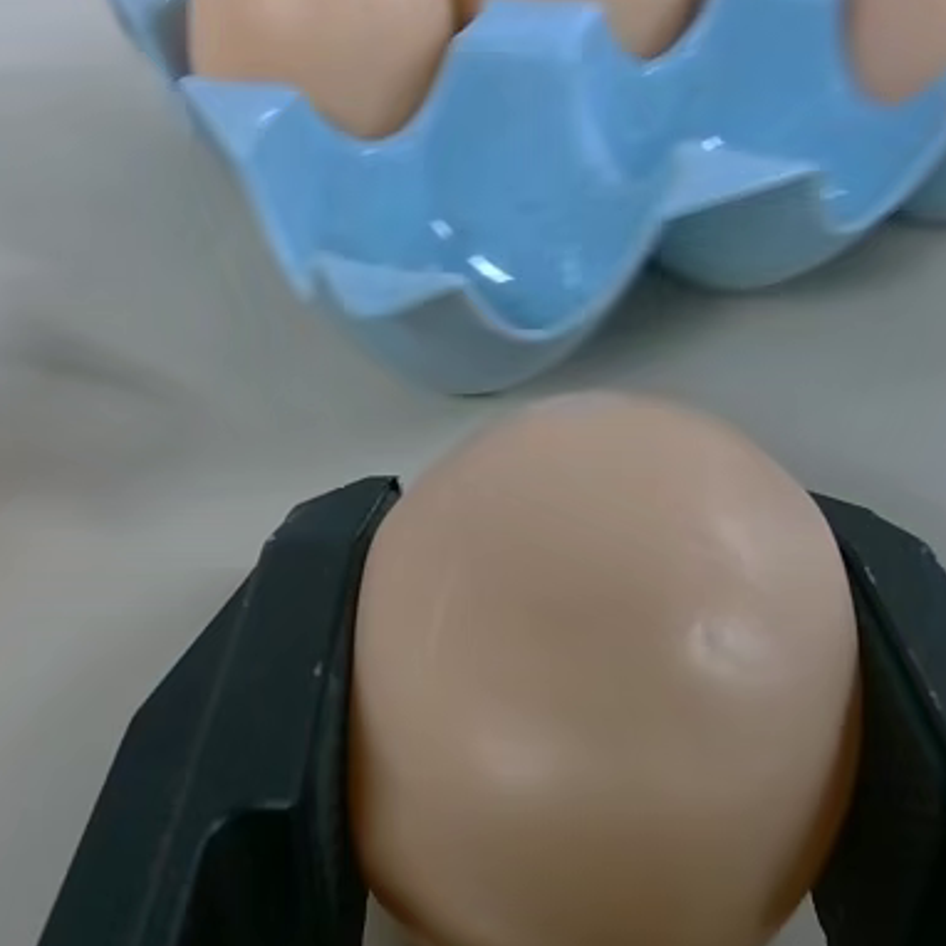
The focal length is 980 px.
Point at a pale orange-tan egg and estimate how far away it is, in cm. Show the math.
Position in the image: (603, 697)
Edges: (356, 639), (839, 758)
Size in the image = √((839 − 356)² + (758 − 639)²) = 497 px
Real size ≈ 3.5 cm
Depth = focal length × real size ÷ size in the image = 980 × 3.5 ÷ 497 = 6.9 cm
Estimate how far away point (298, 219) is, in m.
0.13
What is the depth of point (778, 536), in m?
0.07
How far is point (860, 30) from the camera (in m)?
0.16
